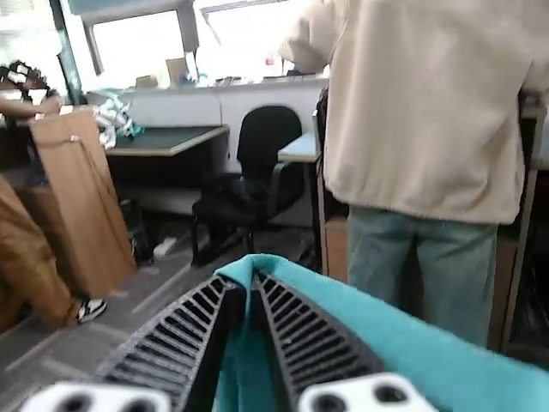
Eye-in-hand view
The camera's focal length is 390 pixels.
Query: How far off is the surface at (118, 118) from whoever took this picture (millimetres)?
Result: 2324
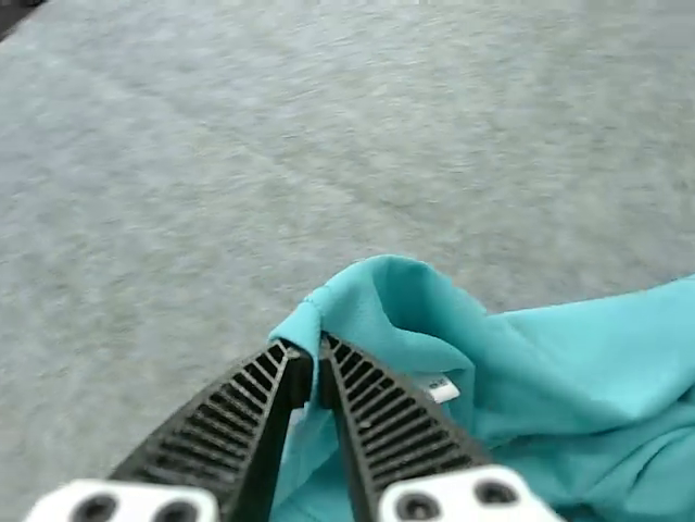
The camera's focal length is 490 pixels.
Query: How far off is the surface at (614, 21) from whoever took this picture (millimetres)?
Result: 342
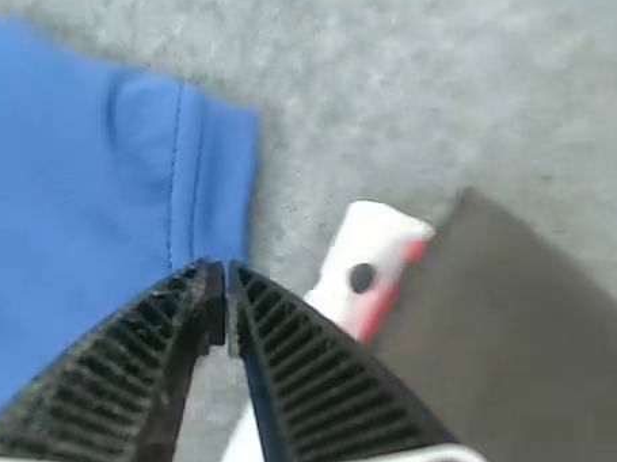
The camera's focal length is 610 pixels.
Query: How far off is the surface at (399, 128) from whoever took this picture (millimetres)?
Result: 196
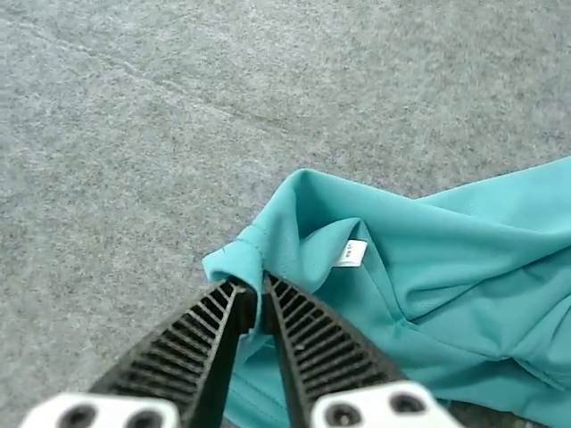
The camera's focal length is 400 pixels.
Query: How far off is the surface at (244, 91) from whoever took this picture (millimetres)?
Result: 263
